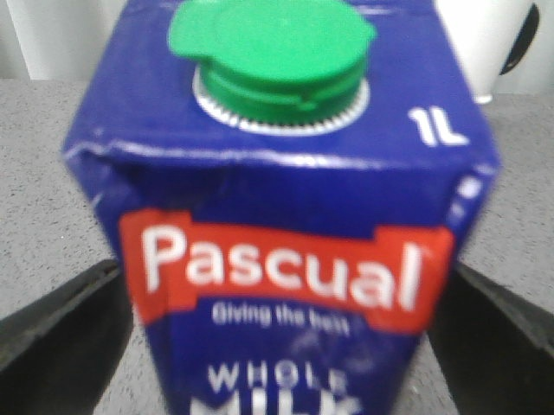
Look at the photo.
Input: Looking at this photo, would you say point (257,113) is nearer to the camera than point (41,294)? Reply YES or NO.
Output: YES
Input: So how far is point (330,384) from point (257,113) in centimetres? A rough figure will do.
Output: About 6 centimetres, straight-line.
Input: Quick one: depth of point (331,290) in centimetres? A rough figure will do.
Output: Somewhere near 7 centimetres.
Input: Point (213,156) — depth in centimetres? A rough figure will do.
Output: I'd estimate 7 centimetres.
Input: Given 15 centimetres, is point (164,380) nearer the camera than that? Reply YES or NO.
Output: YES
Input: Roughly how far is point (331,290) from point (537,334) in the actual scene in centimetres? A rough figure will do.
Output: 3 centimetres or so.
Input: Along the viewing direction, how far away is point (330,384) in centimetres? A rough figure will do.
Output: The depth is 8 centimetres.
